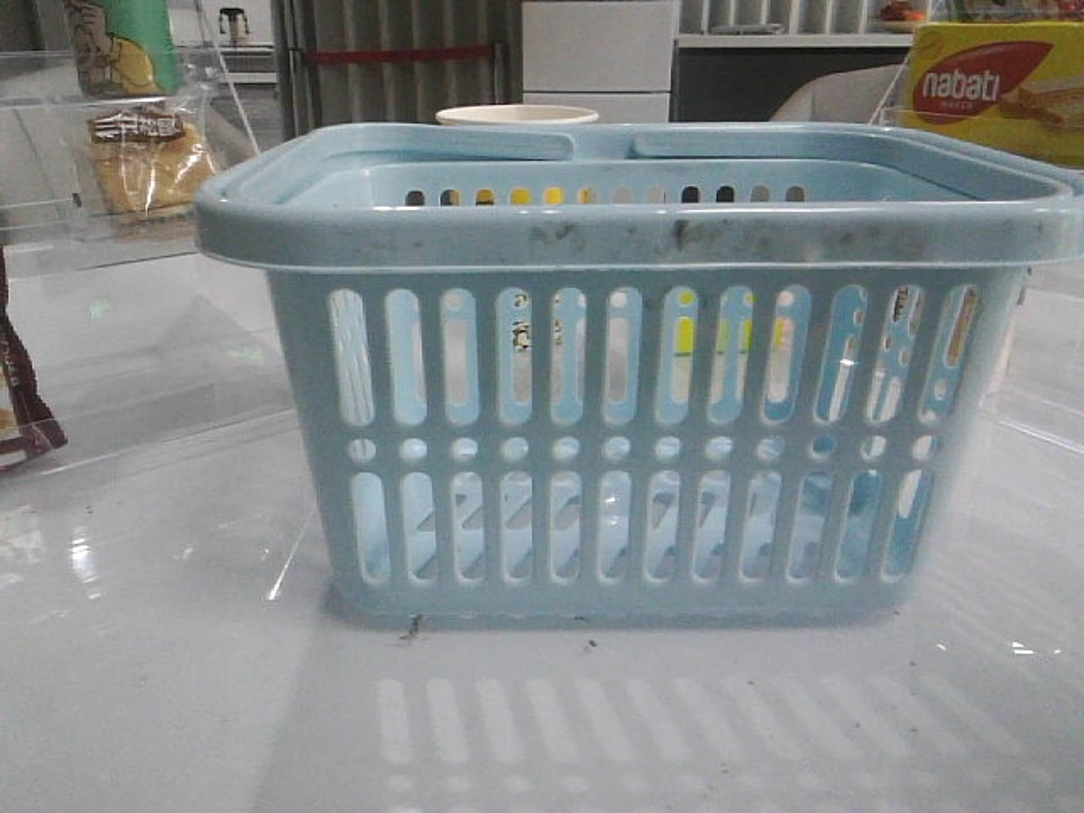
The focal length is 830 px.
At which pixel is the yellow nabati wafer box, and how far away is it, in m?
(1013, 82), 0.586 m
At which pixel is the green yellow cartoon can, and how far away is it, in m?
(117, 48), 0.571 m
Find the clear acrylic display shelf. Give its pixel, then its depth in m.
(1023, 107), 0.583 m
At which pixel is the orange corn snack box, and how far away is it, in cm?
(959, 336), 29.4 cm
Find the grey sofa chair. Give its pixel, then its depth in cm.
(857, 94), 162.6 cm
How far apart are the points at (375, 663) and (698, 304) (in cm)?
19.1
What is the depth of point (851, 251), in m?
0.258
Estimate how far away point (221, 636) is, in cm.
35.3
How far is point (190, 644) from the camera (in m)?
0.347
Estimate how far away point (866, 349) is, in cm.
29.4
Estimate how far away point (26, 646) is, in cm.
34.7
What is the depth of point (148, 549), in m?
0.409
